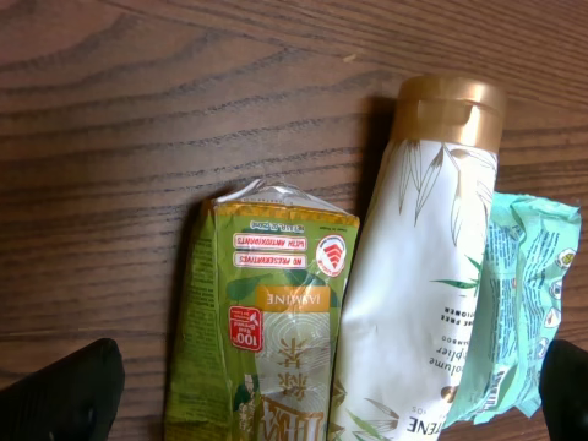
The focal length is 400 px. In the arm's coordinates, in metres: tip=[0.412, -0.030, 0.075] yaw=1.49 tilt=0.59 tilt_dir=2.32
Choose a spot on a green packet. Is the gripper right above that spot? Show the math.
Green packet: pixel (268, 331)
Going straight down, the gripper lands at: (272, 320)
Error right in the picture ≈ -0.001 m
Error up in the picture ≈ -0.004 m
Picture right, in the arm's axes = (cos(yaw), sin(yaw)) = (cos(1.49), sin(1.49)) = (0.081, 0.997)
Picture up, in the arm's axes = (-sin(yaw), cos(yaw)) = (-0.997, 0.081)
Move = error right × picture right + error up × picture up = -0.001 × (0.081, 0.997) + (-0.004) × (-0.997, 0.081) = (0.004, -0.001) m
Target = tip + move = (0.412, -0.030) + (0.004, -0.001) = (0.416, -0.031) m
Length of the move = √(0.004² + (-0.001)²) = 0.004 m
Lined up (within 0.02 m)? 0.004 < 0.02, so yes
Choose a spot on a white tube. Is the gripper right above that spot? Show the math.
White tube: pixel (422, 270)
Going straight down, the gripper lands at: (272, 320)
Error right in the picture ≈ 0.064 m
Error up in the picture ≈ 0.012 m
Picture right, in the arm's axes = (cos(yaw), sin(yaw)) = (cos(1.49), sin(1.49)) = (0.081, 0.997)
Picture up, in the arm's axes = (-sin(yaw), cos(yaw)) = (-0.997, 0.081)
Move = error right × picture right + error up × picture up = 0.064 × (0.081, 0.997) + 0.012 × (-0.997, 0.081) = (-0.007, 0.065) m
Target = tip + move = (0.412, -0.030) + (-0.007, 0.065) = (0.405, 0.035) m
Length of the move = √((-0.007)² + 0.065²) = 0.065 m
Lined up (within 0.02 m)? 0.065 ≥ 0.02, so no
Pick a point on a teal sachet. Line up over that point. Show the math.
Teal sachet: pixel (526, 306)
Going straight down, the gripper lands at: (272, 320)
Error right in the picture ≈ 0.144 m
Error up in the picture ≈ -0.013 m (measured parallel to the ground, though from here the point appears above the landing spot)
Picture right, in the arm's axes = (cos(yaw), sin(yaw)) = (cos(1.49), sin(1.49)) = (0.081, 0.997)
Picture up, in the arm's axes = (-sin(yaw), cos(yaw)) = (-0.997, 0.081)
Move = error right × picture right + error up × picture up = 0.144 × (0.081, 0.997) + (-0.013) × (-0.997, 0.081) = (0.025, 0.143) m
Target = tip + move = (0.412, -0.030) + (0.025, 0.143) = (0.437, 0.113) m
Length of the move = √(0.025² + 0.143²) = 0.145 m
Lined up to begin with (within 0.02 m)? 0.145 ≥ 0.02, so no
